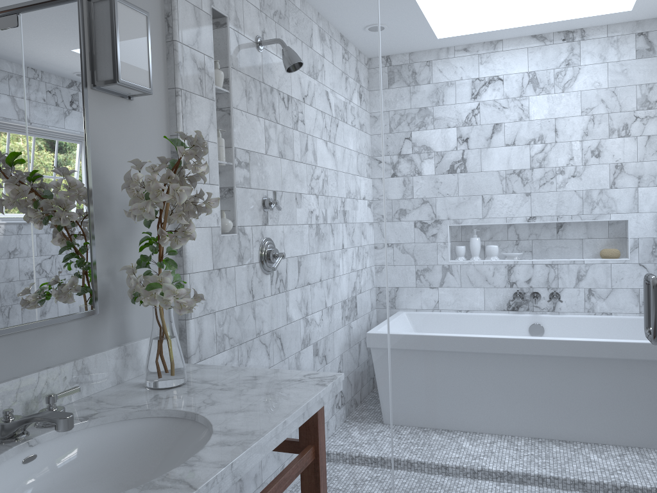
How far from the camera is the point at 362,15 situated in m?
6.34

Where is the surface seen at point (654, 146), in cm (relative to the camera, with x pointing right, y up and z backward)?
(316, 97, -551)

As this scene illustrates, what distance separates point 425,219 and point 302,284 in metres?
1.68

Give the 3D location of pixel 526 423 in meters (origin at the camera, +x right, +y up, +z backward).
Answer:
(1.52, -1.36, -4.38)

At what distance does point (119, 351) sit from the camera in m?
1.70

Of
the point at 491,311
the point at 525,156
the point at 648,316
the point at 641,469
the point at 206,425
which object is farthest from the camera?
the point at 525,156

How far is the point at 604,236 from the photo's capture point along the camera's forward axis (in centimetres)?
545

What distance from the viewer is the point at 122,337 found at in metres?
1.74

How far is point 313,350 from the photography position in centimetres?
496

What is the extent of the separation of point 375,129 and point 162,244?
17.4 feet

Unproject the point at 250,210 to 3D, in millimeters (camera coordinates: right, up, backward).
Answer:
(-711, 330, -5187)

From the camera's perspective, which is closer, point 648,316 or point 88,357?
point 88,357

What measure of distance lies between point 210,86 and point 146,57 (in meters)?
3.99

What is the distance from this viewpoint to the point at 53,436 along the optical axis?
51.9 inches

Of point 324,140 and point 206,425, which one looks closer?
point 206,425

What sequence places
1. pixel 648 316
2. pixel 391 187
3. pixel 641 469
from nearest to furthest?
pixel 648 316 → pixel 641 469 → pixel 391 187

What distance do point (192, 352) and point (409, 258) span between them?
13.7 feet

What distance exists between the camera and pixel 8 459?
1.21m

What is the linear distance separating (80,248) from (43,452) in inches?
21.0

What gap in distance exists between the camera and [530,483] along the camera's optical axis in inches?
153

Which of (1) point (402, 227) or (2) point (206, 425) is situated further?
(1) point (402, 227)

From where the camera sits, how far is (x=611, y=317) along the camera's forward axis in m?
5.06

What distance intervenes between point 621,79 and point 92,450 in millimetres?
6102
